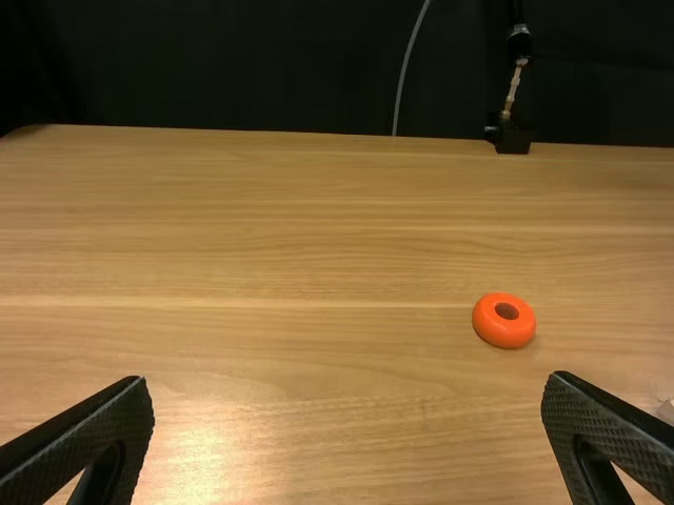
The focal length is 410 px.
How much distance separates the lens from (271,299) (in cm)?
31.3

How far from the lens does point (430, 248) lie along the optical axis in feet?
1.240

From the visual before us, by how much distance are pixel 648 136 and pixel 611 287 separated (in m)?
0.542

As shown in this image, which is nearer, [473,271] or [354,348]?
[354,348]

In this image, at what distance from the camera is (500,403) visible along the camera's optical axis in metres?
0.250

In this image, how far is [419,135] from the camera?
0.693 metres

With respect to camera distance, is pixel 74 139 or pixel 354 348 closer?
pixel 354 348

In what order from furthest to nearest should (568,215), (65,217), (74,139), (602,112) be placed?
(602,112), (74,139), (568,215), (65,217)

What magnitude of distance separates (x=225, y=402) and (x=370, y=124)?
546 mm

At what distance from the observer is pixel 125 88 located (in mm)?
623

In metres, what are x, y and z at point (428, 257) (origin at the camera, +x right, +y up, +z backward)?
(0.078, -0.006, -0.367)

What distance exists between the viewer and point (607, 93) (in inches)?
26.85

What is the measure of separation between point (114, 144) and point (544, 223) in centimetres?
52.0

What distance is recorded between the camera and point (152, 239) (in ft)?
1.194

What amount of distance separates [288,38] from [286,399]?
0.539 meters

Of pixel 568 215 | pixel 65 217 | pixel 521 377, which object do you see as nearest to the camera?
pixel 521 377

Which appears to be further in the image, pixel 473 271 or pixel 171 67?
pixel 171 67

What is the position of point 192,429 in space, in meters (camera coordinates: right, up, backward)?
(-0.082, -0.099, -0.225)

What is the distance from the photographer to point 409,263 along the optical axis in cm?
35.9

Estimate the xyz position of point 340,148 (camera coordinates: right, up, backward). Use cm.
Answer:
(0.0, 13.5, -55.0)

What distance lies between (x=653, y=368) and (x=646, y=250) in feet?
0.538

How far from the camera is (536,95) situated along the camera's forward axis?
68.6 cm

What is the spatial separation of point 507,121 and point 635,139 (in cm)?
32.4
